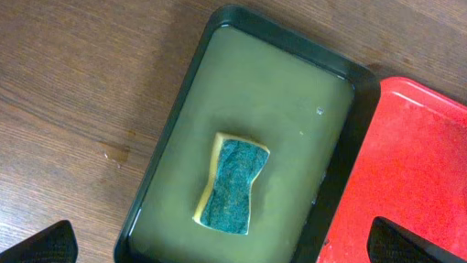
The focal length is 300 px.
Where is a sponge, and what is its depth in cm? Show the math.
Location: (238, 154)
Opposite edges: (219, 230), (244, 138)
Size in pixels = √((244 - 219)² + (230 - 138)²) = 95 px
Real size ≈ 9.2 cm
Distance = focal length × real size / size in pixels = 300 × 9.2 / 95 = 29.1 cm
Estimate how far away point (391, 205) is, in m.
0.346
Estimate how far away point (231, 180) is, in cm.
29.0
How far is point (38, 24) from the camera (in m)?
0.292
